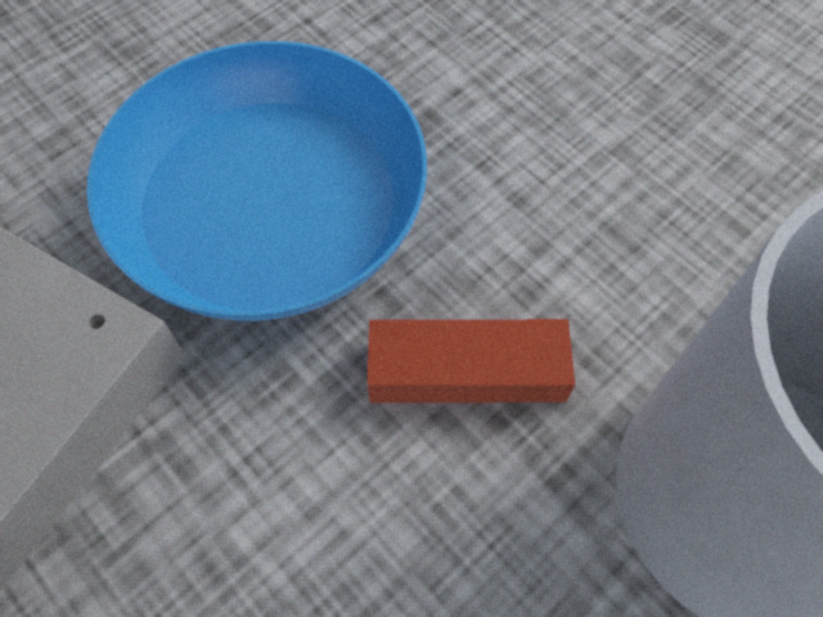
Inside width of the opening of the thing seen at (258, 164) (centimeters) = 11 centimetres
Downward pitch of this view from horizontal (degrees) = 63 degrees
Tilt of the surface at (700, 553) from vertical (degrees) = 0 degrees
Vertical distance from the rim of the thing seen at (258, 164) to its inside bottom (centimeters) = 2 centimetres
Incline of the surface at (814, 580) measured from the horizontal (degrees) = 90 degrees
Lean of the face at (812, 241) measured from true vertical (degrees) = 0 degrees
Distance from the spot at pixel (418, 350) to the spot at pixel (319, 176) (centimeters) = 8 centimetres
